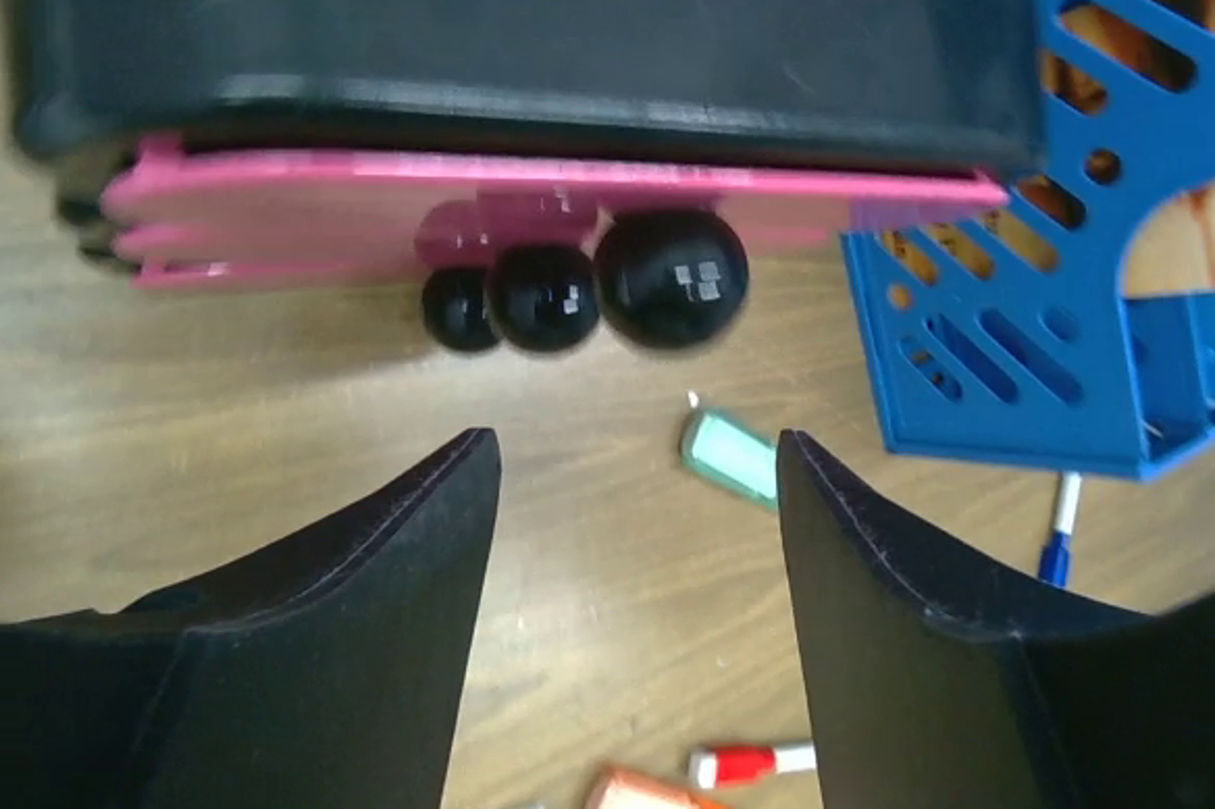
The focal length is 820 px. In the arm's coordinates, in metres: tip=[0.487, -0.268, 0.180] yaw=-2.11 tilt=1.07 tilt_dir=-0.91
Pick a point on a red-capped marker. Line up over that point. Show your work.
Red-capped marker: at (722, 766)
Going straight down, the gripper lands at: (402, 435)
Offset right in the image ≈ 0.132 m
Offset up in the image ≈ -0.138 m
Image right, in the arm's axes = (cos(yaw), sin(yaw)) = (cos(-2.11), sin(-2.11)) = (-0.513, -0.858)
Image up, in the arm's axes = (-sin(yaw), cos(yaw)) = (0.858, -0.513)
Move = offset right * image right + offset up * image up = 0.132 * (-0.513, -0.858) + (-0.138) * (0.858, -0.513) = (-0.186, -0.042) m
New position = tip + move = (0.487, -0.268) + (-0.186, -0.042) = (0.301, -0.310) m
Distance to move = sqrt((-0.186)^2 + (-0.042)^2) = 0.191 m
Lined up already (within 0.02 m)? 0.191 >= 0.02, so no
